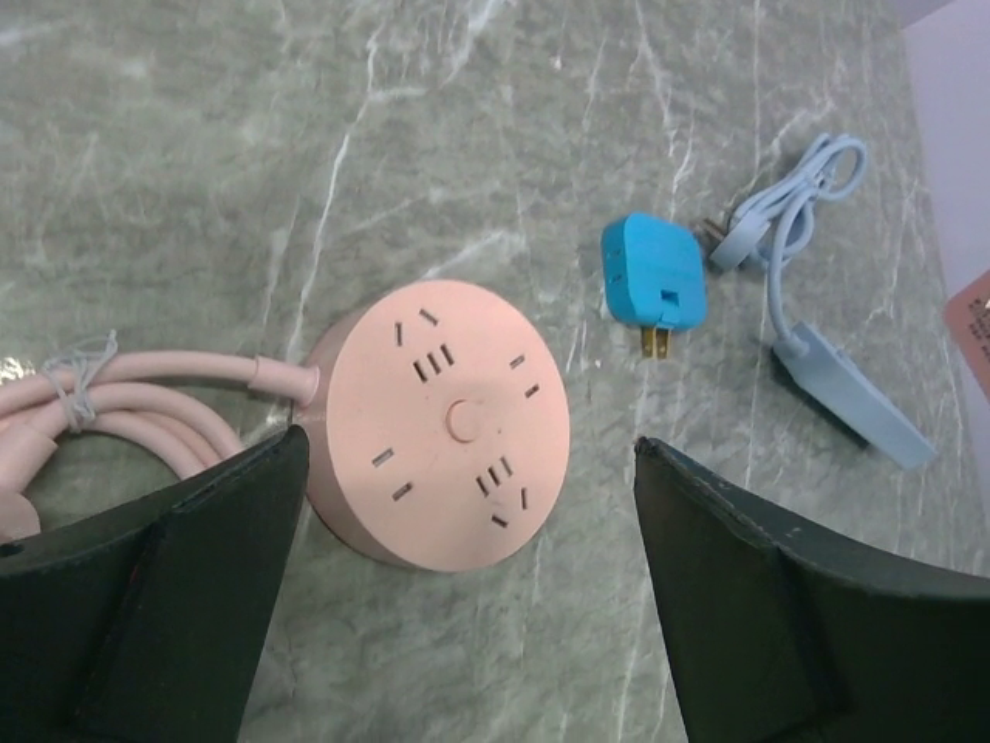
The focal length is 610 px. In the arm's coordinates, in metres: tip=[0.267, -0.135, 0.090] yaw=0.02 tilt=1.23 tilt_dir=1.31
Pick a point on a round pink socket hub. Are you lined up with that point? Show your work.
Round pink socket hub: pixel (438, 421)
Spot straight below the gripper: (375, 463)
Error right in the image ≈ 0.022 m
Error up in the image ≈ 0.016 m
Image right, in the arm's axes = (cos(yaw), sin(yaw)) = (cos(0.02), sin(0.02)) = (1.000, 0.020)
Image up, in the arm's axes = (-sin(yaw), cos(yaw)) = (-0.020, 1.000)
Move = error right · image right + error up · image up = 0.022 · (1.000, 0.020) + 0.016 · (-0.020, 1.000) = (0.022, 0.016) m
New position = tip + move = (0.267, -0.135) + (0.022, 0.016) = (0.289, -0.119) m
Distance to move = √(0.022² + 0.016²) = 0.027 m
Lined up (within 0.02 m)? 0.027 ≥ 0.02, so no
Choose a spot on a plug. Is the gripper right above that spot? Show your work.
Plug: pixel (652, 256)
Spot straight below the gripper: (375, 463)
Error right in the image ≈ 0.152 m
Error up in the image ≈ 0.118 m
Image right, in the arm's axes = (cos(yaw), sin(yaw)) = (cos(0.02), sin(0.02)) = (1.000, 0.020)
Image up, in the arm's axes = (-sin(yaw), cos(yaw)) = (-0.020, 1.000)
Move = error right · image right + error up · image up = 0.152 · (1.000, 0.020) + 0.118 · (-0.020, 1.000) = (0.150, 0.121) m
New position = tip + move = (0.267, -0.135) + (0.150, 0.121) = (0.417, -0.014) m
Distance to move = √(0.150² + 0.121²) = 0.193 m
Lined up (within 0.02 m)? 0.193 ≥ 0.02, so no
